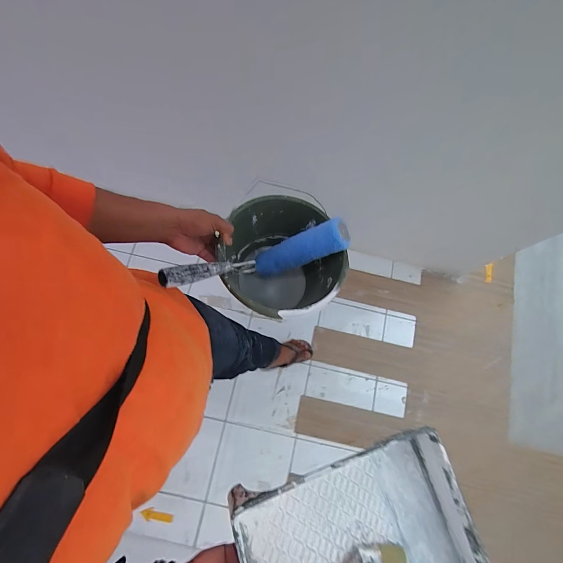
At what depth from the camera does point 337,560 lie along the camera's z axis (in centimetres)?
47.5

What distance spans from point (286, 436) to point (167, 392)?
3.592 ft

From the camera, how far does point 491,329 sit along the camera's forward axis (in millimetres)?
1407

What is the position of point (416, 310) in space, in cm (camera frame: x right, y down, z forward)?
(62.5, 13.4, 144.2)

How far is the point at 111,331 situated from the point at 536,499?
1730 millimetres

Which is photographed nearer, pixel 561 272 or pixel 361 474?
pixel 361 474

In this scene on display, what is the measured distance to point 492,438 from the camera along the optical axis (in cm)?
131.4

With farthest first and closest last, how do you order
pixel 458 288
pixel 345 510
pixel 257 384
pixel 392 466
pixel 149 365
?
pixel 458 288
pixel 257 384
pixel 392 466
pixel 345 510
pixel 149 365

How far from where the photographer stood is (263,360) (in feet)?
3.626

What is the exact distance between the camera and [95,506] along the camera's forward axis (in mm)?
208

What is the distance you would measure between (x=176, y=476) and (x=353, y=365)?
0.852 meters

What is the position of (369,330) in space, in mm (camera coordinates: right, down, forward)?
(396, 225, 1401)

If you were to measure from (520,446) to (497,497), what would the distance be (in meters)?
0.227

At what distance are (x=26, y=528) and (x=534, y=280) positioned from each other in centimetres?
177.9

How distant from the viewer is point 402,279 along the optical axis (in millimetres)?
1463

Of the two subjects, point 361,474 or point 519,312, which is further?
point 519,312

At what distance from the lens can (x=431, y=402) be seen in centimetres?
134.1

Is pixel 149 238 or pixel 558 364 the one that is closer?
pixel 149 238

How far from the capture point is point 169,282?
1.454 ft

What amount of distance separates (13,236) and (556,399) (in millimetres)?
1867

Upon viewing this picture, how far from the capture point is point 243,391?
1309 millimetres

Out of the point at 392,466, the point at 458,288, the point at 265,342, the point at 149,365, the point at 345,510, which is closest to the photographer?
the point at 149,365

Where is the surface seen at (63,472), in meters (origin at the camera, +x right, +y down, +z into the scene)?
(-0.134, 0.118, 0.186)
